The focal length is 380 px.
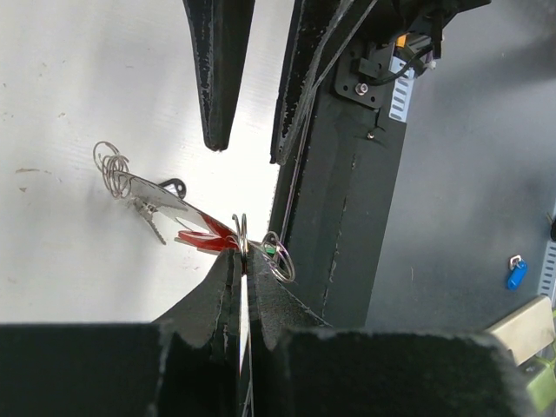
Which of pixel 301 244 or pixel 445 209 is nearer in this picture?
pixel 301 244

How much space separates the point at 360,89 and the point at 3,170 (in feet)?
1.198

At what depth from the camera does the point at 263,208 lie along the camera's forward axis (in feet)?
1.318

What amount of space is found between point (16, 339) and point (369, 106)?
45.6 cm

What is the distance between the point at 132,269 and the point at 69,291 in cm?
5.7

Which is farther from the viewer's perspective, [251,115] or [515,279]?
[515,279]

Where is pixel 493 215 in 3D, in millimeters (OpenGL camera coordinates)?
(314, -11, -573)

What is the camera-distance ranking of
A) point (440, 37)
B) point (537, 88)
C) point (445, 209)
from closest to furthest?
1. point (440, 37)
2. point (445, 209)
3. point (537, 88)

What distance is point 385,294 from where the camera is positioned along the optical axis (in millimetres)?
488

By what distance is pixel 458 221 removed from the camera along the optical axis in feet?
1.771

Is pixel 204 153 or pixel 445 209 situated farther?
pixel 445 209

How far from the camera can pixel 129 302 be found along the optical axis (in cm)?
34.6

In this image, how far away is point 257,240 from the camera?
1.316 feet

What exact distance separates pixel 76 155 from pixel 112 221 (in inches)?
2.56

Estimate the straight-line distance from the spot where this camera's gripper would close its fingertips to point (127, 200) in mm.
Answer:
230

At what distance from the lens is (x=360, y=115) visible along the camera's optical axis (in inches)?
17.75

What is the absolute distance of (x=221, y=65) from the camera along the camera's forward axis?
0.108 metres

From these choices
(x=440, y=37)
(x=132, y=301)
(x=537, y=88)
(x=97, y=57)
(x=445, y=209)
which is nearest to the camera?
(x=97, y=57)

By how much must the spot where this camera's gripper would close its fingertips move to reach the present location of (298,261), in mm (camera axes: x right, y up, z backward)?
(35, -40, -278)

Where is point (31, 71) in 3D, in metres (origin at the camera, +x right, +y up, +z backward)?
(-0.206, 0.115, -0.299)

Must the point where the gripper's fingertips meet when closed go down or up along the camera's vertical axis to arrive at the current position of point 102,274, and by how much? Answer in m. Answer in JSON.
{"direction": "down", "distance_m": 0.040}

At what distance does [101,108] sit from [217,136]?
0.252 metres

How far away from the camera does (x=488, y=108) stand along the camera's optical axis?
0.553 metres

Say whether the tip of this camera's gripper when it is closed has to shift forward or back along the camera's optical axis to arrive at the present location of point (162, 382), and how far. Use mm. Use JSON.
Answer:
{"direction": "back", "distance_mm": 117}

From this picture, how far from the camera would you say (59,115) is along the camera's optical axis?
31.0 centimetres

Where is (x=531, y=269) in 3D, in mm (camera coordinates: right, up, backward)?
(399, -97, -622)

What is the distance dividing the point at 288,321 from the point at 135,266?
0.992 feet
